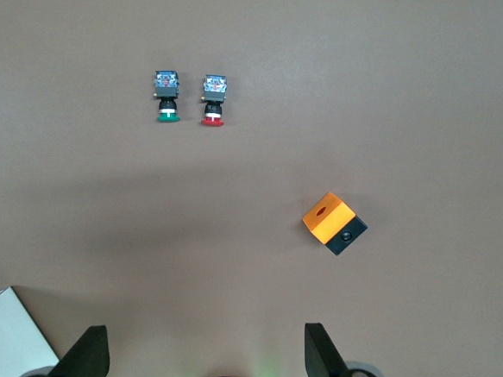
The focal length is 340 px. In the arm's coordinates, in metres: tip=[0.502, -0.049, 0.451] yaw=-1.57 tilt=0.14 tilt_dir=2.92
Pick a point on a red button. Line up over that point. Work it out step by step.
Red button: at (212, 98)
Going straight down, the gripper lands at: (227, 177)
Offset right in the picture: about -0.023 m
Offset up in the picture: about 0.135 m
Picture right, in the arm's axes = (cos(yaw), sin(yaw)) = (cos(-1.57), sin(-1.57)) = (0.001, -1.000)
Picture up, in the arm's axes = (-sin(yaw), cos(yaw)) = (1.000, 0.001)
Move = offset right * picture right + offset up * picture up = -0.023 * (0.001, -1.000) + 0.135 * (1.000, 0.001) = (0.135, 0.023) m
Goal = tip + move = (0.502, -0.049) + (0.135, 0.023) = (0.637, -0.026) m
Distance to move = sqrt(0.135^2 + 0.023^2) = 0.137 m
Lined up before the move (within 0.02 m)? 0.137 >= 0.02, so no
